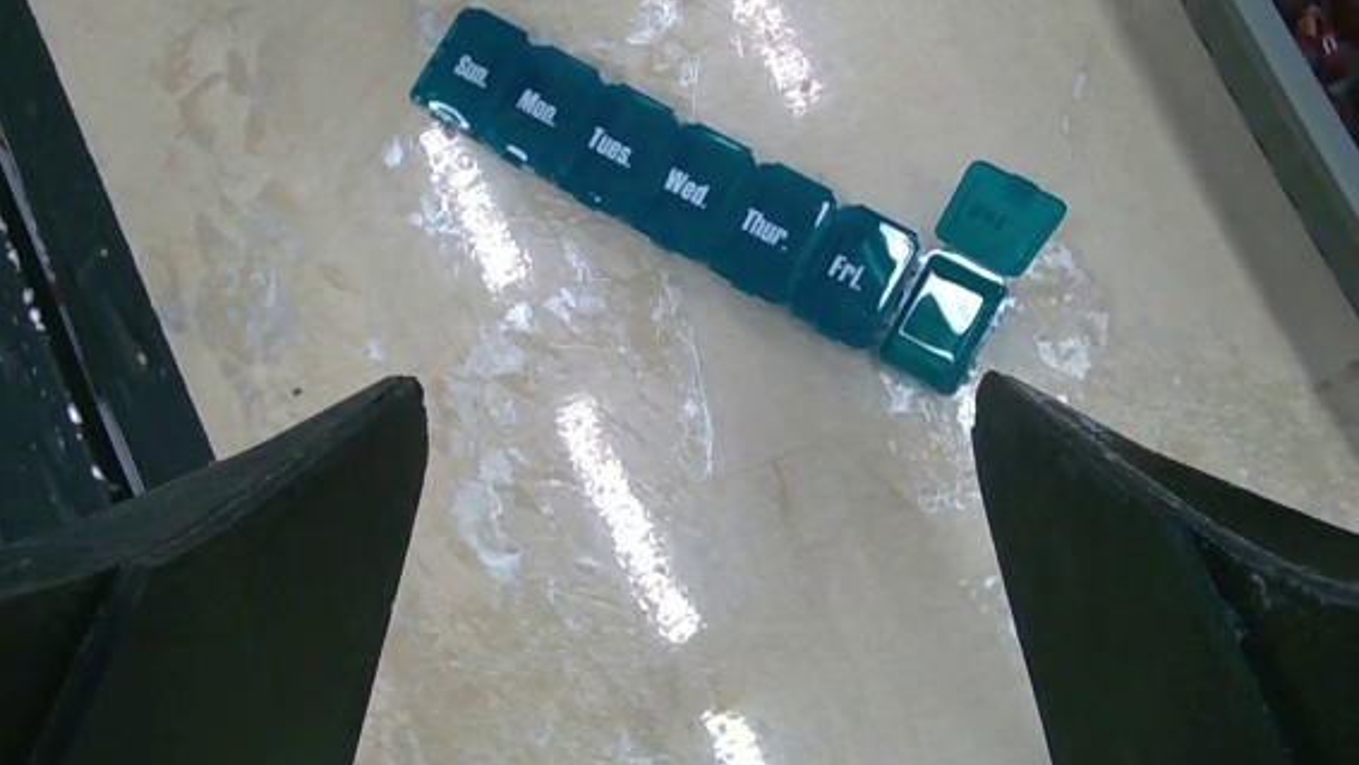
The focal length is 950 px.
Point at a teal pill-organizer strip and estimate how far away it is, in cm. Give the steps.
Location: (691, 185)
Opposite edges: (450, 32), (1004, 295)
Size in pixels = sqrt((1004 - 450)^2 + (295 - 32)^2) = 613 px
Actual size ≈ 19.8 cm
Distance from the camera = focal length * actual size / size in pixels = 950 * 19.8 / 613 = 30.7 cm
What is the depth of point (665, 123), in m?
0.301
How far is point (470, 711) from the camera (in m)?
0.311
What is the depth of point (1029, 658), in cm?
12.5
